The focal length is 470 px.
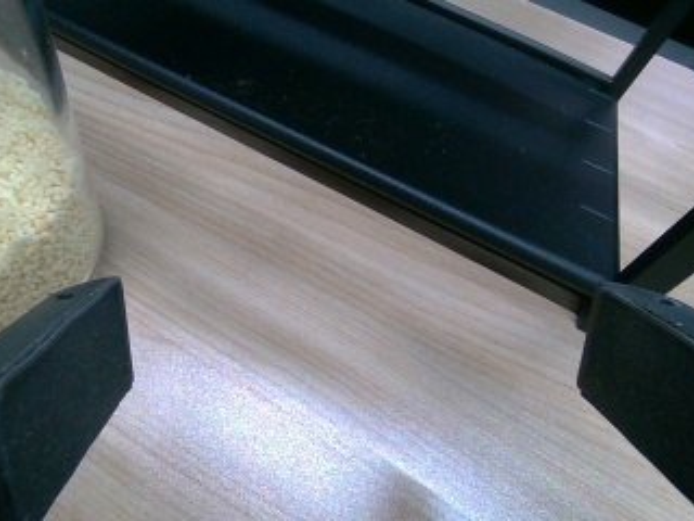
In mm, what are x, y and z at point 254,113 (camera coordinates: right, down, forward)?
(-47, -75, 238)

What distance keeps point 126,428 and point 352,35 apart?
0.283 m

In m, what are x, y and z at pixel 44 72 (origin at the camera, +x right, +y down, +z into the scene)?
(-0.078, -0.049, 0.116)

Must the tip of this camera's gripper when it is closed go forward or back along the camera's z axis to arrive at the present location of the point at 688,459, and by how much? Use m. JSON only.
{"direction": "back", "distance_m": 0.039}

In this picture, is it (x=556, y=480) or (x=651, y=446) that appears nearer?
(x=651, y=446)

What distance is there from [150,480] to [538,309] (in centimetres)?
18.1

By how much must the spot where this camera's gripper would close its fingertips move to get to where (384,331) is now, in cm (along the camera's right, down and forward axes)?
(1.5, 2.3, 8.5)

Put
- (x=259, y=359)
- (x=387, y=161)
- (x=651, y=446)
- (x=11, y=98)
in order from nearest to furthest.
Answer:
(x=651, y=446), (x=11, y=98), (x=259, y=359), (x=387, y=161)

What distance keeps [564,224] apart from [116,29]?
0.265 metres

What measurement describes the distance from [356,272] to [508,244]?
7.2 cm

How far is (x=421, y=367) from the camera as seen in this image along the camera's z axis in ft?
0.624

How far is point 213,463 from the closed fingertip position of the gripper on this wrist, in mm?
78

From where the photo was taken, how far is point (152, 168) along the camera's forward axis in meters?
0.223

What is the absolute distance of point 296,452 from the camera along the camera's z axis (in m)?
0.154

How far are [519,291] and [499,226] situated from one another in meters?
0.033

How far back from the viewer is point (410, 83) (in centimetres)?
29.9

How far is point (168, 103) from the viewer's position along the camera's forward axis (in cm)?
25.5

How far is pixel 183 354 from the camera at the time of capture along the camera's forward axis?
0.539 ft

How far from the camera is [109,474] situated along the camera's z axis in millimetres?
134

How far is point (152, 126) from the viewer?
0.794 feet

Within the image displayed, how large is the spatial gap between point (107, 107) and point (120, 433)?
0.178 metres

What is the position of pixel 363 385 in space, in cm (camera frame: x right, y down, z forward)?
(0.6, 4.7, 17.8)

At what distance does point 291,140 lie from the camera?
236mm

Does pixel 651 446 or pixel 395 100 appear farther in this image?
pixel 395 100

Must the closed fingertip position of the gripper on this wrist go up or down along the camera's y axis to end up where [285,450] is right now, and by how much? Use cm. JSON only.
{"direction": "down", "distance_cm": 5.6}

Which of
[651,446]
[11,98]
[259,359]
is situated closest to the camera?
[651,446]

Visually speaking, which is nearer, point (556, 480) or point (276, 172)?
point (556, 480)
